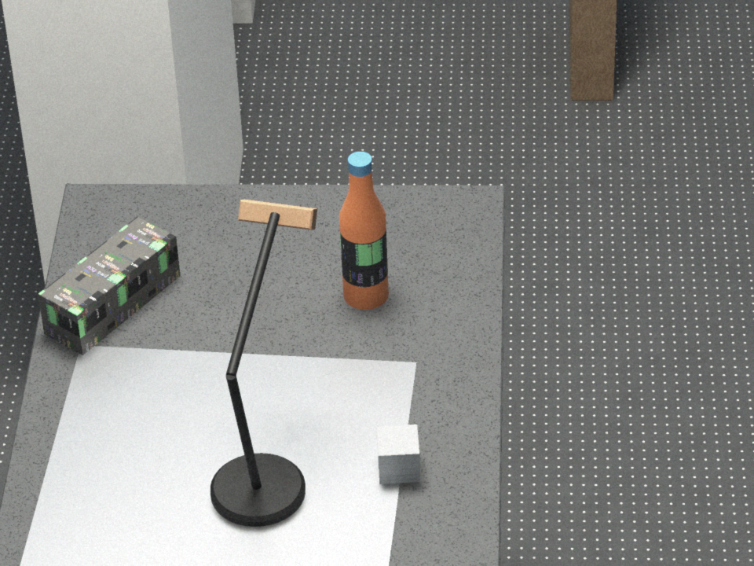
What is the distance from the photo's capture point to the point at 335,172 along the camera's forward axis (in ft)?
16.833

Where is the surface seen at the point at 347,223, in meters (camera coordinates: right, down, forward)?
(-0.038, -0.076, 3.440)

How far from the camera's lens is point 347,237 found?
11.332 feet

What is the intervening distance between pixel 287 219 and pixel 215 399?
339 mm

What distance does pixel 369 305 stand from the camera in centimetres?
352.3

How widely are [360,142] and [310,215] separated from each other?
2.038m

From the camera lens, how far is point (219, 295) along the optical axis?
3.558m

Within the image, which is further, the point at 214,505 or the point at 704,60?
the point at 704,60

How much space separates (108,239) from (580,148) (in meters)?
1.798

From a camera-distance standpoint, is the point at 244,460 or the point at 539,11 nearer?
the point at 244,460

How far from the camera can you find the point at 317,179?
16.787 ft

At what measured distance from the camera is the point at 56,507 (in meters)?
3.276

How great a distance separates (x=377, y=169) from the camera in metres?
5.134

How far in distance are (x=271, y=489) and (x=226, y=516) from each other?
0.215ft

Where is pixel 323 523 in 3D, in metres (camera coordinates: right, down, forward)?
(-0.065, 0.291, 3.241)

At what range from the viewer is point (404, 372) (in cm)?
343.5
